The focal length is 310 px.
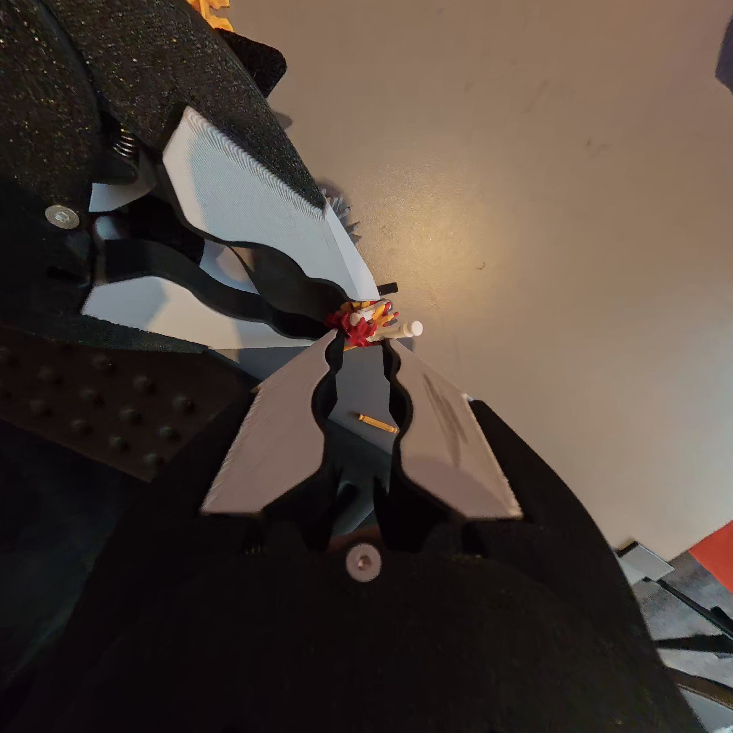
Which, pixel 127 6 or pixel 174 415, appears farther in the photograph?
pixel 174 415

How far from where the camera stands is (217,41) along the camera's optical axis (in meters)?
0.060

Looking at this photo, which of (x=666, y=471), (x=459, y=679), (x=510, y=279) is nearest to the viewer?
(x=459, y=679)

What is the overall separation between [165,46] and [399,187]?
0.355ft

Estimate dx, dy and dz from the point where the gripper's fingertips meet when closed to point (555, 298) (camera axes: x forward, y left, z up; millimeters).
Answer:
(15, -103, 22)

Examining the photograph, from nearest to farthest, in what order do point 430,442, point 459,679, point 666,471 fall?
1. point 459,679
2. point 430,442
3. point 666,471

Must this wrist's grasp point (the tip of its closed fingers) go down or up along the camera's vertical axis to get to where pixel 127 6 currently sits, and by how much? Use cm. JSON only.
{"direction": "up", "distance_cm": 4.8}

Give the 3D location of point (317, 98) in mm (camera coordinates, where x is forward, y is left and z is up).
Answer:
(136, 22, 118)

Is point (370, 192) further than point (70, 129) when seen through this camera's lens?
Yes

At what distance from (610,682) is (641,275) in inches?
7.46

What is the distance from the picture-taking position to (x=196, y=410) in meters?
0.172

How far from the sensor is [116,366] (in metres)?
0.162

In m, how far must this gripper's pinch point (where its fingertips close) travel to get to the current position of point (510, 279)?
0.083

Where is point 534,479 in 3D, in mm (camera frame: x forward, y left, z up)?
(70, -38, -26)

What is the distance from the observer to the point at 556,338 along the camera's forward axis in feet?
0.578

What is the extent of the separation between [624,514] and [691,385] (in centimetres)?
10.6

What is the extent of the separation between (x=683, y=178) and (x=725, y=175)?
0.019 m

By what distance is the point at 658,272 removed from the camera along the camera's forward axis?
162mm

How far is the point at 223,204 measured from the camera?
0.085 meters

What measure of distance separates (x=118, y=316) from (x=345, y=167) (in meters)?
0.114

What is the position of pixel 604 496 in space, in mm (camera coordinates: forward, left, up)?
(220, -170, -93)

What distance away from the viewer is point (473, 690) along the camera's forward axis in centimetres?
3.9

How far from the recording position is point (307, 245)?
10.5 cm

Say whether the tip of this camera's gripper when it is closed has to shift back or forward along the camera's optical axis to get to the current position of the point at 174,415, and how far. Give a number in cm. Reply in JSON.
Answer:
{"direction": "forward", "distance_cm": 2.1}

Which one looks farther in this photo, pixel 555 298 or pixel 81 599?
pixel 555 298

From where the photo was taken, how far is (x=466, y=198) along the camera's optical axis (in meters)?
0.150

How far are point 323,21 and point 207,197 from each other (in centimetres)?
10.9
